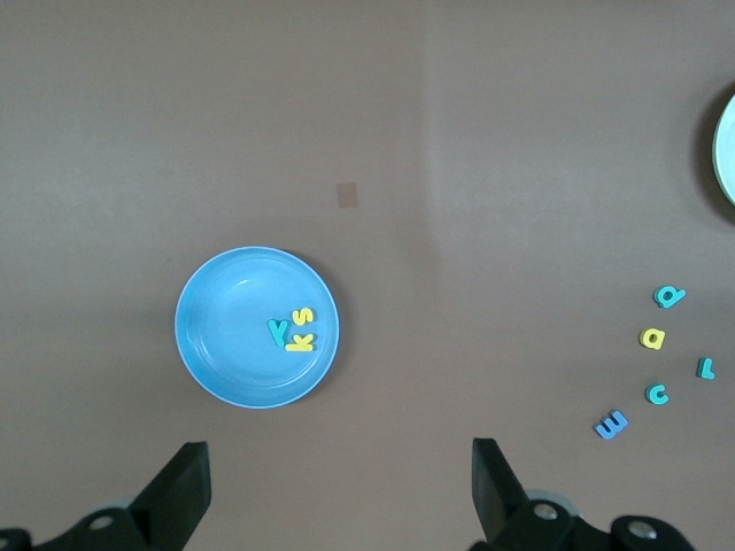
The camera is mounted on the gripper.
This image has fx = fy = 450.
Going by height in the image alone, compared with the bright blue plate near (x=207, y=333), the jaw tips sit lower.
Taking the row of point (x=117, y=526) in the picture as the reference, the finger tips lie above it.
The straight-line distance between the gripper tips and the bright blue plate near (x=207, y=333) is 17.1 inches.
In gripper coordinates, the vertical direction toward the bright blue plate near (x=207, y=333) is down.
